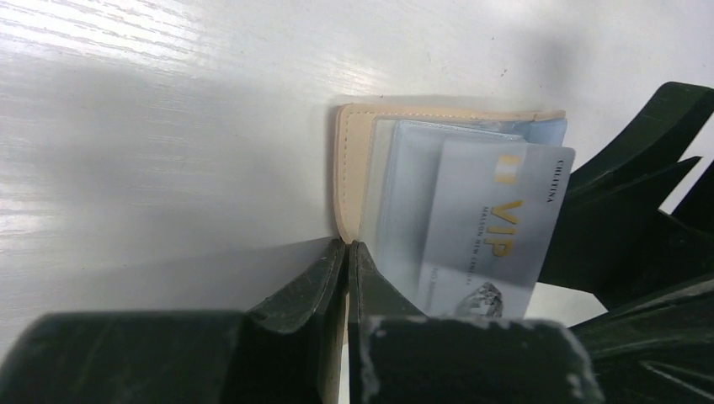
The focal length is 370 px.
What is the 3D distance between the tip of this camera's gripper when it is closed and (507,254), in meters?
0.071

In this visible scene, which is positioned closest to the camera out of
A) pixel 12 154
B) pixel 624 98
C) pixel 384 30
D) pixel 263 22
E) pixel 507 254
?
pixel 12 154

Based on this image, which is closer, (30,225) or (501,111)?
(30,225)

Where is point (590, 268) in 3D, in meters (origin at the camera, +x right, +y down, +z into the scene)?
(0.108, 0.030, 0.172)

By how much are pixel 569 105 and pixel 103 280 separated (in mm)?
258

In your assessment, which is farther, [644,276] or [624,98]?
[624,98]

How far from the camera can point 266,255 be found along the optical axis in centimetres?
13.7

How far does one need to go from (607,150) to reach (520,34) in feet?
0.240

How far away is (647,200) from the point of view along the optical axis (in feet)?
0.510

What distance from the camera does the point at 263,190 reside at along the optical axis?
0.129m

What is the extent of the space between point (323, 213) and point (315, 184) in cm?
1.3

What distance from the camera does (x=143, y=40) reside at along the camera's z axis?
98 millimetres

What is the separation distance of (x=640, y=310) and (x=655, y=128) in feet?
0.295

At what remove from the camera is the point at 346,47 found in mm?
132

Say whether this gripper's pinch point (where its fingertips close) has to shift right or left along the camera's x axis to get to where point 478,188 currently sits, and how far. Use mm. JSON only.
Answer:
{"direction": "right", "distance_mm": 53}

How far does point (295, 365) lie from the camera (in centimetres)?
5.2

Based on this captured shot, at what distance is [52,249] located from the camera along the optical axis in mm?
99

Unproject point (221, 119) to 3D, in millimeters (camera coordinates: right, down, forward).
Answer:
(-44, -27, 115)

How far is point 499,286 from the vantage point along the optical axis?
167mm

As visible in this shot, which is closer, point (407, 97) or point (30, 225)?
point (30, 225)

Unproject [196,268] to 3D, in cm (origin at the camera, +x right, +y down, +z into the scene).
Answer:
(-5.6, 2.1, 12.3)

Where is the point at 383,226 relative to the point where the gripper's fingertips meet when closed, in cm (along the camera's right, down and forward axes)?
(1.4, -0.8, 1.0)

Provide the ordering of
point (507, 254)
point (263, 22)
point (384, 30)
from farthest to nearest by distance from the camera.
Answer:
point (507, 254) → point (384, 30) → point (263, 22)

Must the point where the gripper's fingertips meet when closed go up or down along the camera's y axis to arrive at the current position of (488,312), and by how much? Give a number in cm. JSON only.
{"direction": "down", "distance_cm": 3.4}

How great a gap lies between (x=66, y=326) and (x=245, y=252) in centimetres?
10.0

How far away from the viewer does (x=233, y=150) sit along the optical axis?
119mm
